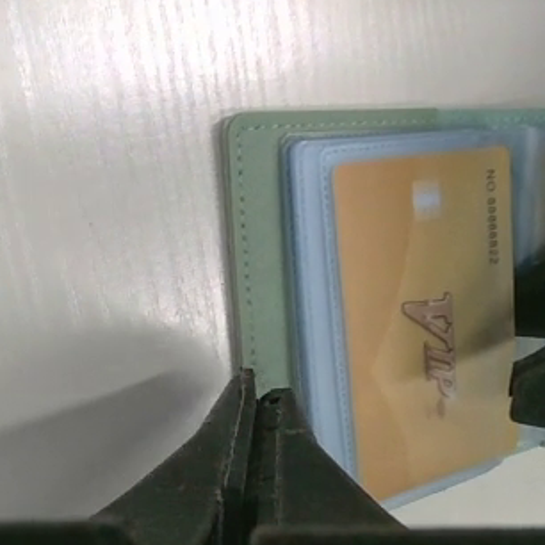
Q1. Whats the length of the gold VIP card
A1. 8.5 centimeters

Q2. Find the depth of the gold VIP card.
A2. 17.3 centimeters

